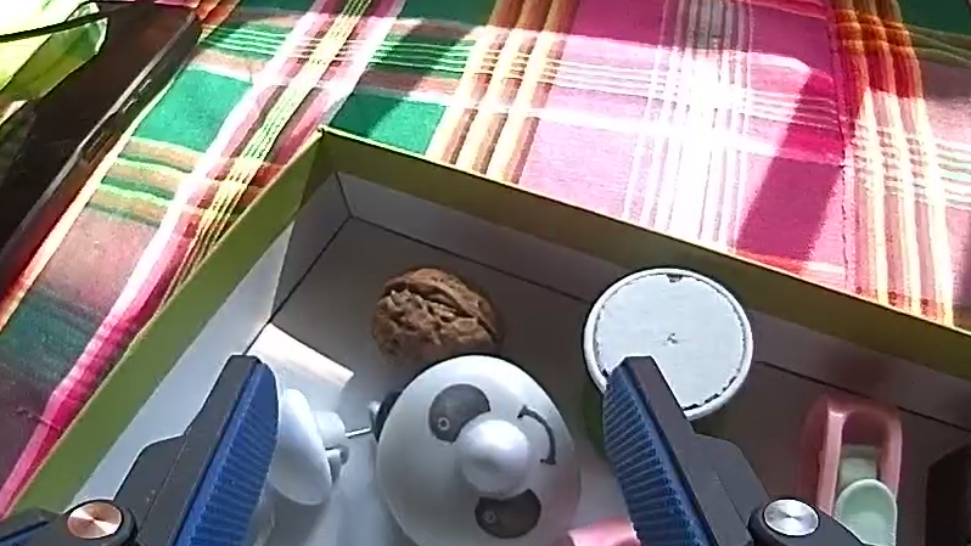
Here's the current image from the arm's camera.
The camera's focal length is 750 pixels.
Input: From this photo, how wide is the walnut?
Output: 27 millimeters.
